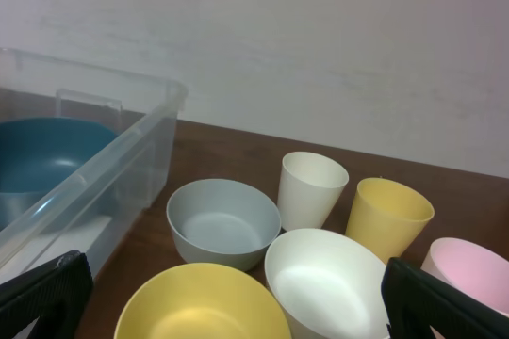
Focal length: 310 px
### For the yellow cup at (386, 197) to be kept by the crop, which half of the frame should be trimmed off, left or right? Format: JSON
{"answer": "left"}

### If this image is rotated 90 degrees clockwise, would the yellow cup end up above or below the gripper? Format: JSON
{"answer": "below"}

